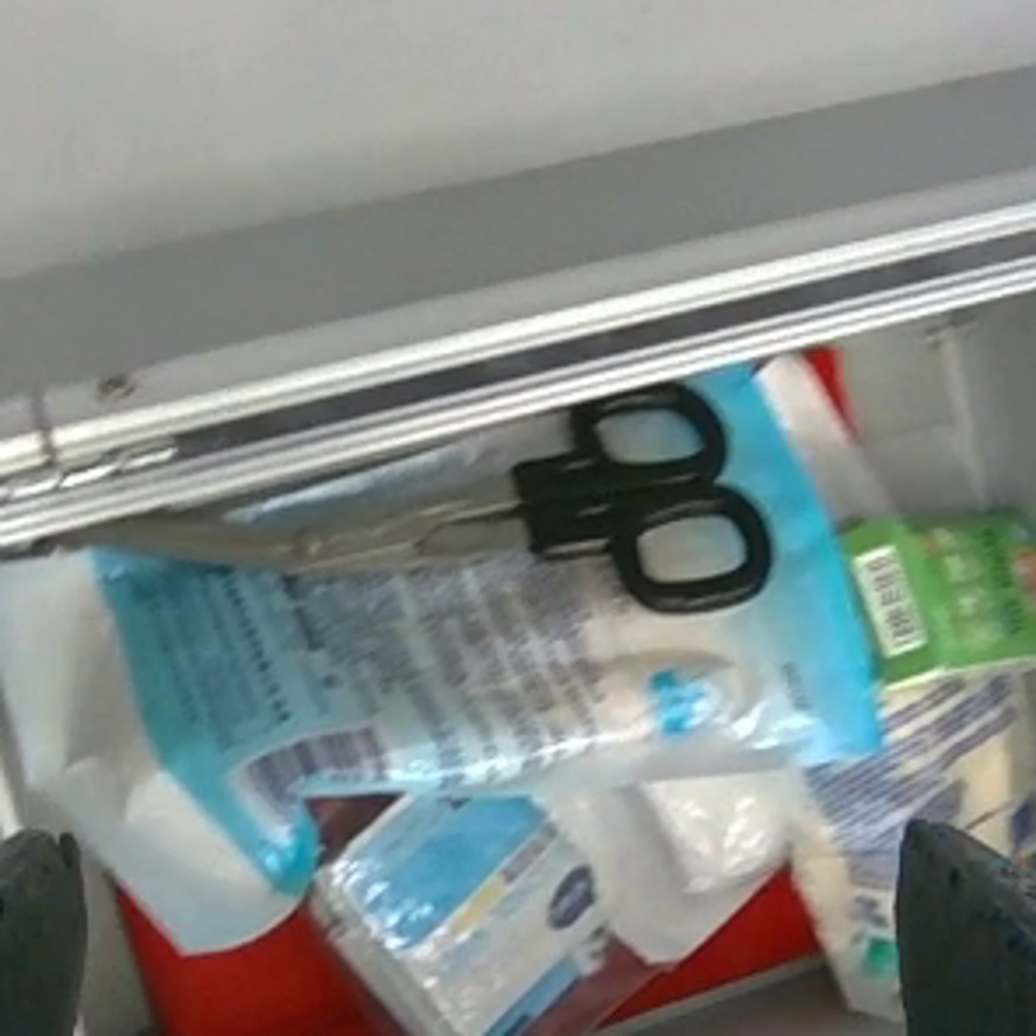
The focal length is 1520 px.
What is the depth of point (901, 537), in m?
0.320
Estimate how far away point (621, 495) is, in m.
0.307
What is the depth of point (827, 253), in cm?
22.6
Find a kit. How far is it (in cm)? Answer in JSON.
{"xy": [187, 166], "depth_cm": 22.2}
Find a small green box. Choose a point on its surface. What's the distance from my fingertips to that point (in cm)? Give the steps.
Where the fingertips would meet: at (483, 866), depth ≈ 14.9 cm
Small green box: at (946, 575), depth ≈ 32.1 cm
Forward = object depth − fingertip depth = 32.1 − 14.9 = 17.2 cm
Right of the fingertips ≈ 9.6 cm
Down from the fingertips ≈ -4.0 cm
Distance = √(forward² + right² + down²) = √(17.2² + 9.6² + (-4.0)²) = 20.1 cm
